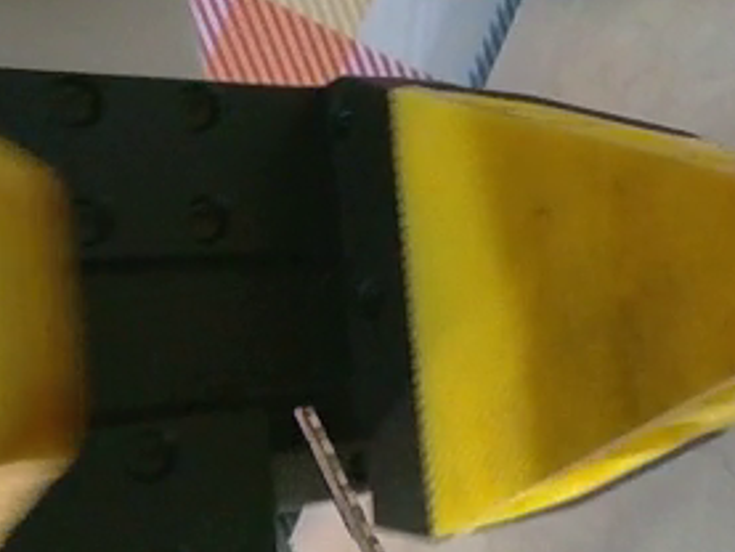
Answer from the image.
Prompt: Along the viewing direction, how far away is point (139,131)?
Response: 13.6 cm

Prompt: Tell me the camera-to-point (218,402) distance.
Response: 14.0 cm

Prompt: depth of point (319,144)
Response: 14.8 cm

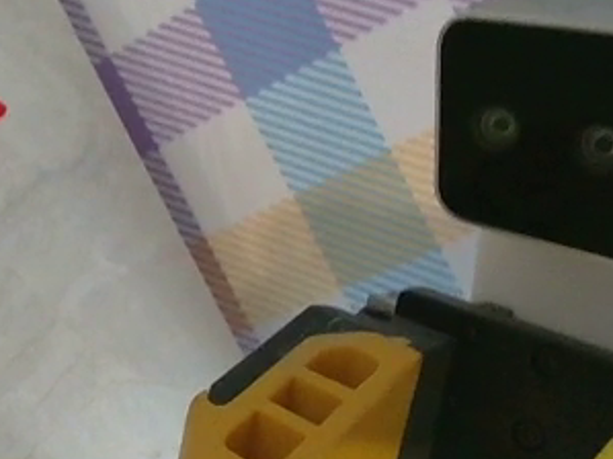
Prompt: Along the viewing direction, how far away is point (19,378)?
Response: 40.7 cm

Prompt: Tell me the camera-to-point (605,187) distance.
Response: 14.7 cm

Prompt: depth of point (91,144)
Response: 56.5 cm

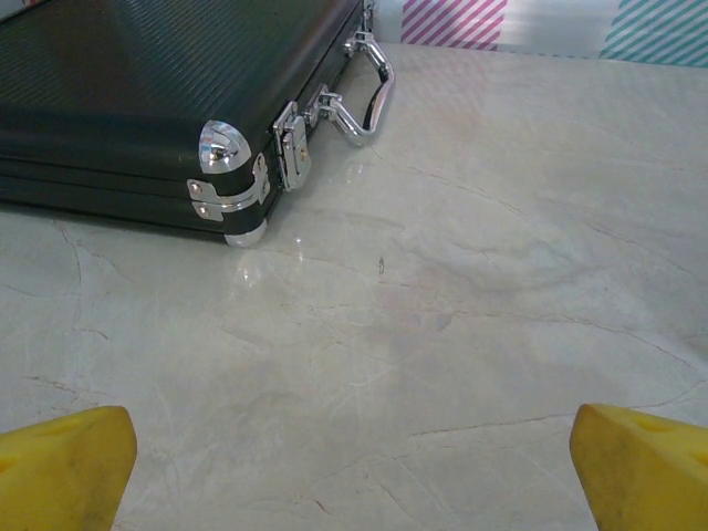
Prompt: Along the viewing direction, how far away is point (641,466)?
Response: 7.3 cm

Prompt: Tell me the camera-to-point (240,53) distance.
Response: 22.0 cm

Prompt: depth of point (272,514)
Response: 14.3 cm

